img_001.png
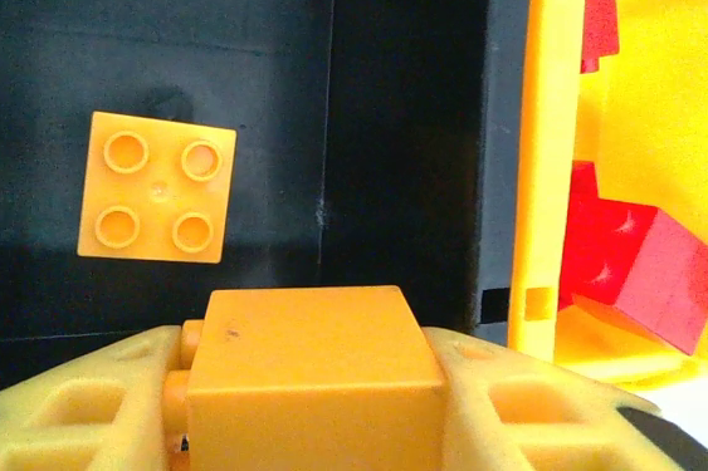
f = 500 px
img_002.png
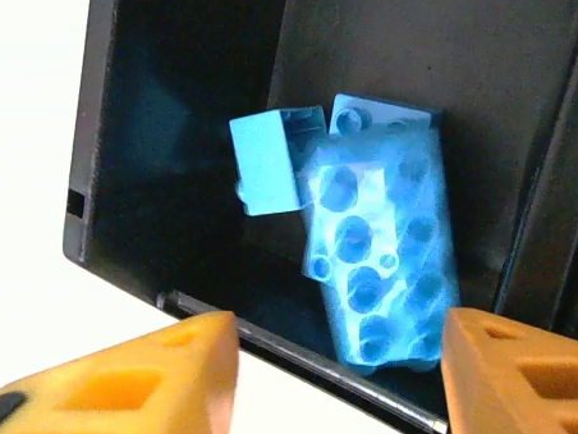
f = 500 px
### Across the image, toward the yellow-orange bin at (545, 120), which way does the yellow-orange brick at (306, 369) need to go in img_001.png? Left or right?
right

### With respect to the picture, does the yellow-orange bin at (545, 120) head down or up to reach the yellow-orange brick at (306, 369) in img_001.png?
down

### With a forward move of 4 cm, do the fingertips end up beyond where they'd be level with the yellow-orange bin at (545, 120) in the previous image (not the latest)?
yes

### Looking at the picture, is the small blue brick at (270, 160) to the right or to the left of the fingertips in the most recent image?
left

